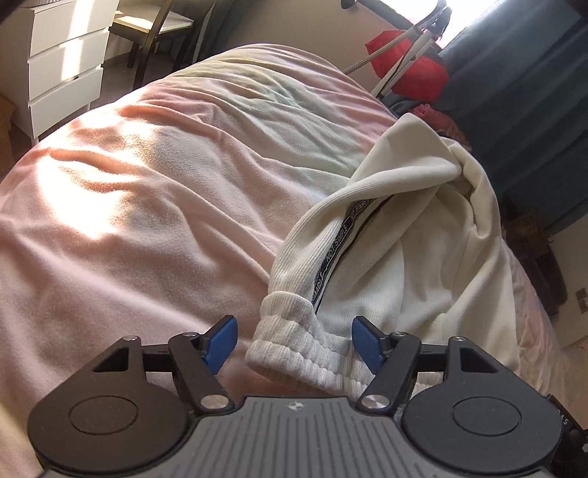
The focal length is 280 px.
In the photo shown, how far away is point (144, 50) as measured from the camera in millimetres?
763

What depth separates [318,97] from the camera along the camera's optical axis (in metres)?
0.38

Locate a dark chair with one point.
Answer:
(154, 33)

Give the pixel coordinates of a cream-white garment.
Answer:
[415,235]

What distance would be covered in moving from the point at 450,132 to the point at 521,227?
85.8cm

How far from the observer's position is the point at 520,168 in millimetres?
1228

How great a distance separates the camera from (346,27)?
3.593ft

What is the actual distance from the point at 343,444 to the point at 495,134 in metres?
1.78

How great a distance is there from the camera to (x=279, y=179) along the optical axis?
9.94 inches

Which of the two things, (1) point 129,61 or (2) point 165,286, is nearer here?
(2) point 165,286

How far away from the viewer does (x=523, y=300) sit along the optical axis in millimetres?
590

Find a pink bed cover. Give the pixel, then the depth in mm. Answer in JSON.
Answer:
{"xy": [154, 205], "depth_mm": 156}

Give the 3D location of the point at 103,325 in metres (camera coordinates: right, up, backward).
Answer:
(-0.099, -0.035, -0.113)

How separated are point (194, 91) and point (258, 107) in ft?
0.27

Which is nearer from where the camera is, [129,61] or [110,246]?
[110,246]

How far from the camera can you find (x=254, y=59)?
370 mm

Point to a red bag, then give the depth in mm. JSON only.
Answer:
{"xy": [426, 79], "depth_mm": 949}

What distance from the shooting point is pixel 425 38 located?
68.1 centimetres

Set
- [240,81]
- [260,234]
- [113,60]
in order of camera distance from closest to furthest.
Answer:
[260,234] → [240,81] → [113,60]

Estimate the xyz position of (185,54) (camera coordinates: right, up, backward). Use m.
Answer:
(-0.587, 1.066, -1.070)

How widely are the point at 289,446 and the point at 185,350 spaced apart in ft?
0.17
